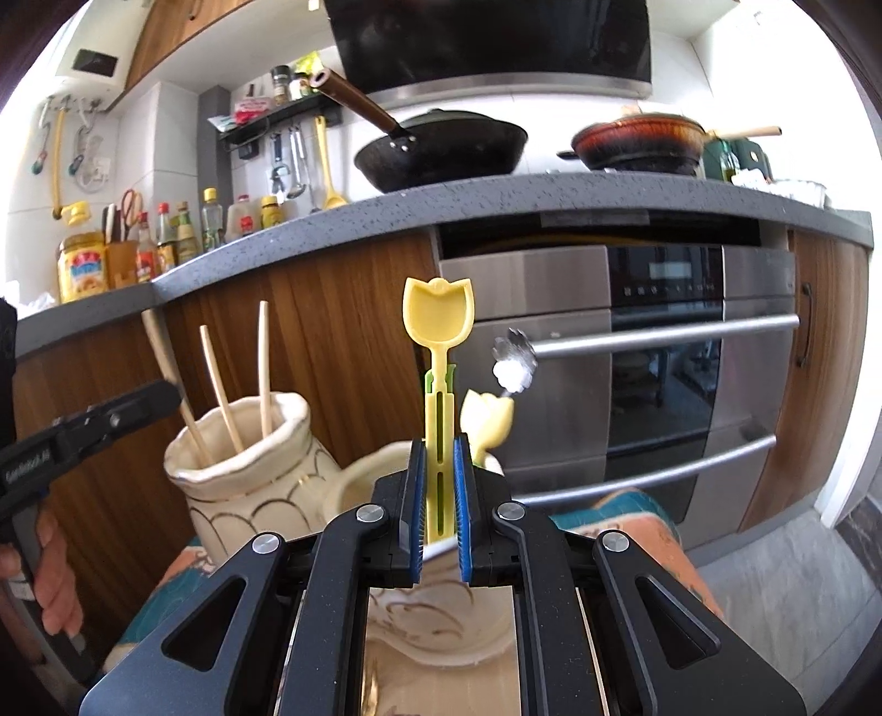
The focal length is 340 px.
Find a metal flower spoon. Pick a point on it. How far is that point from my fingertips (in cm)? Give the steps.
Where the fingertips would meet: pixel (444, 457), depth: about 12.9 cm
Metal flower spoon: pixel (516, 361), depth: about 15.2 cm
Ahead = object depth - fingertip depth = 15.2 - 12.9 = 2.3 cm
Right of the fingertips: about 3.3 cm
Down from the fingertips: about -3.7 cm
Straight-line distance = sqrt(ahead^2 + right^2 + down^2) = sqrt(2.3^2 + 3.3^2 + (-3.7)^2) = 5.5 cm
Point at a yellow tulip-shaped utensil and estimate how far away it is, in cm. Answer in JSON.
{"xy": [439, 320], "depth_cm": 12.5}
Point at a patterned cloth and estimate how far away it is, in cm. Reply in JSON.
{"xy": [634, 518], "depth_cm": 22.1}
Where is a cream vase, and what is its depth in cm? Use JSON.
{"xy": [359, 485], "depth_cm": 15.7}
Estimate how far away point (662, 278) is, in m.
0.355
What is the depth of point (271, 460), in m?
0.121
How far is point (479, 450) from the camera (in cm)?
15.0
